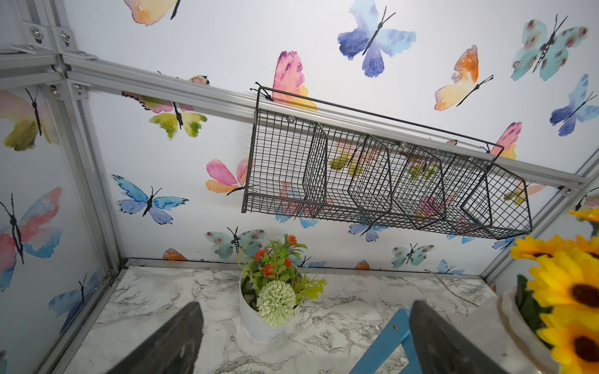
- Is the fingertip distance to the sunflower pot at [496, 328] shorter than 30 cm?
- Yes
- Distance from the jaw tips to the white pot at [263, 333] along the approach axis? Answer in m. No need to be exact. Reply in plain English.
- Measured along the approach axis, the fingertips are short of the white pot at [263, 333] by 0.18 m.
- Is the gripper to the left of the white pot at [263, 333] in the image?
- No
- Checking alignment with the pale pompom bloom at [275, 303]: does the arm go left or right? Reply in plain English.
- Relative to the end effector, the pale pompom bloom at [275, 303] falls on the left.
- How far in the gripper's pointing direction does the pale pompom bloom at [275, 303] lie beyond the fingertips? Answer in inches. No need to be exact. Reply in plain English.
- The gripper's remaining advance to be level with the pale pompom bloom at [275, 303] is 6 in.
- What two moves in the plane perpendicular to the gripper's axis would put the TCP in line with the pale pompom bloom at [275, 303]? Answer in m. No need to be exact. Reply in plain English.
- In gripper coordinates, pointing the fingers straight at the pale pompom bloom at [275, 303] calls for a shift of 0.04 m to the left and 0.21 m down.
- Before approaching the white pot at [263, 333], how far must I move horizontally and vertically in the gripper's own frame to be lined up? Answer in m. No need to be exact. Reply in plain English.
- Aligning the claw with the white pot at [263, 333] in gripper coordinates takes 0.07 m to the left and 0.32 m down.
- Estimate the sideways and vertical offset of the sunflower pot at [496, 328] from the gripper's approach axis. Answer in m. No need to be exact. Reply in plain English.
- Aligning the claw with the sunflower pot at [496, 328] in the tool frame takes 0.16 m to the right and 0.09 m down.
